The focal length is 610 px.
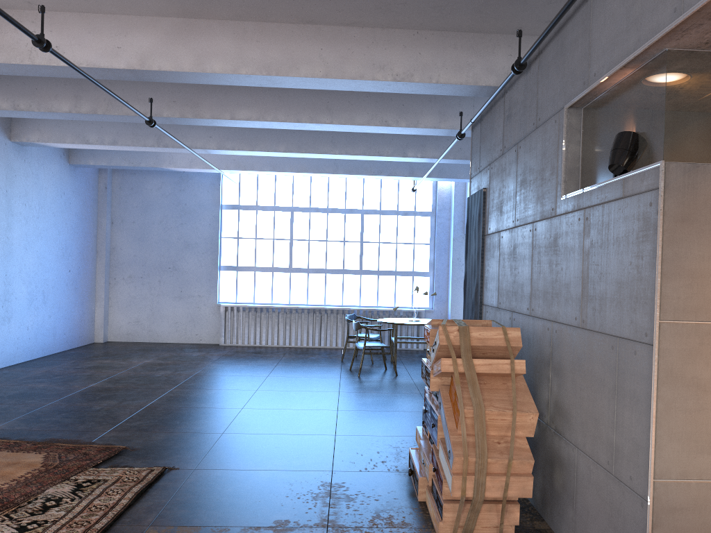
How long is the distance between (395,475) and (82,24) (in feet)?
16.4

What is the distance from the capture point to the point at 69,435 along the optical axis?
5.79 meters

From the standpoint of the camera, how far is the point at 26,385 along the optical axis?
8.09 m

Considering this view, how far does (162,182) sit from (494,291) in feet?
31.3

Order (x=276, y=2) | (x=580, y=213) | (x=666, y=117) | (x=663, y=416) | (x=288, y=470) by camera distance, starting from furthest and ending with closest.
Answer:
(x=276, y=2) > (x=288, y=470) > (x=580, y=213) > (x=666, y=117) > (x=663, y=416)

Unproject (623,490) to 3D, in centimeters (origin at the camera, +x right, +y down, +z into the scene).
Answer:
(117, 102, 297)

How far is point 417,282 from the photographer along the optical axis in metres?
13.5

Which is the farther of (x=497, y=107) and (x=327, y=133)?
(x=327, y=133)

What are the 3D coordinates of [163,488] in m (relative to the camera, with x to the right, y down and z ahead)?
(-1.58, 1.52, 4.47)

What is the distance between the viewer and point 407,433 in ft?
20.4

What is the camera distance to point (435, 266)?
13.4m

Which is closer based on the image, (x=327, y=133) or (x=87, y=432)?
(x=87, y=432)

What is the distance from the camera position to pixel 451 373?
3.79 m

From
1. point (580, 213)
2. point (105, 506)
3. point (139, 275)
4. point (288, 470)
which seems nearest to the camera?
point (580, 213)

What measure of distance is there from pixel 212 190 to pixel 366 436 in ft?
28.1

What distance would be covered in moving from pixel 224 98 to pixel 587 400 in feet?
19.6

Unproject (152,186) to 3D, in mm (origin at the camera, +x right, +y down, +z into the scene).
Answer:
(-4866, -1986, 13043)

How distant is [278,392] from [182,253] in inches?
240

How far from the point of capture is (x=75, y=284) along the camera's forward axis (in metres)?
11.8

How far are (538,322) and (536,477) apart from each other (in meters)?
1.08

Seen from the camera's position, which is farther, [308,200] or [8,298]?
[308,200]

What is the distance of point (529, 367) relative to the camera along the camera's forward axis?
179 inches

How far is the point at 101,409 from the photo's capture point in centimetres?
686
